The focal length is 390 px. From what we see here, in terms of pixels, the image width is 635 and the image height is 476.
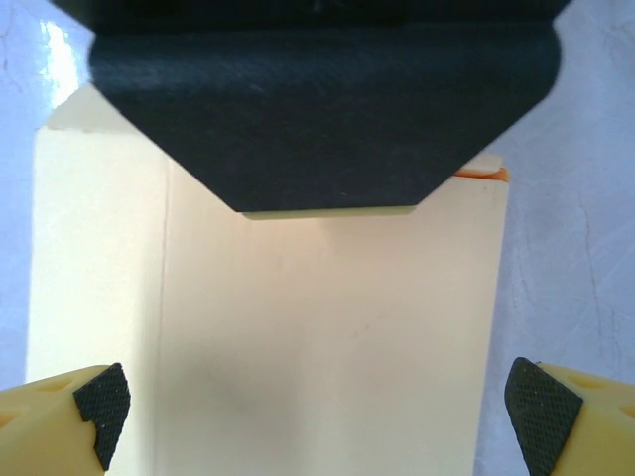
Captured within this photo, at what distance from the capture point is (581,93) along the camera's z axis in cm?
15.9

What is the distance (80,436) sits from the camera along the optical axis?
0.249 ft

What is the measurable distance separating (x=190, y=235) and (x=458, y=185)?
87mm

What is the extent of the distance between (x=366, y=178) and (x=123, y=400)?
7.7 centimetres

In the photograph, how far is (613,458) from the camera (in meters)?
0.06

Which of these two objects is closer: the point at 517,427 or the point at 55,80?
the point at 517,427

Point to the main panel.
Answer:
(327, 338)

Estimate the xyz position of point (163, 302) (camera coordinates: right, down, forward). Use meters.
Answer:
(-0.050, 0.021, 0.130)

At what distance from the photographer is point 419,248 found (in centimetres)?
12.2

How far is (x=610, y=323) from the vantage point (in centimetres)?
17.0

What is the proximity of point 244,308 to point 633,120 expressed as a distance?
176 millimetres

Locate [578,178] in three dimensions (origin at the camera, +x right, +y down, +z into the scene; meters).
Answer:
(0.112, -0.025, 0.163)

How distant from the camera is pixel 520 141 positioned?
0.16 meters

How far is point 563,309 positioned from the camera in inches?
6.60

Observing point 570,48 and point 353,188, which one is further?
point 570,48

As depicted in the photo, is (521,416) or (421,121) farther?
(521,416)

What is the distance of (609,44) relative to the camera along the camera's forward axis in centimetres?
15.8
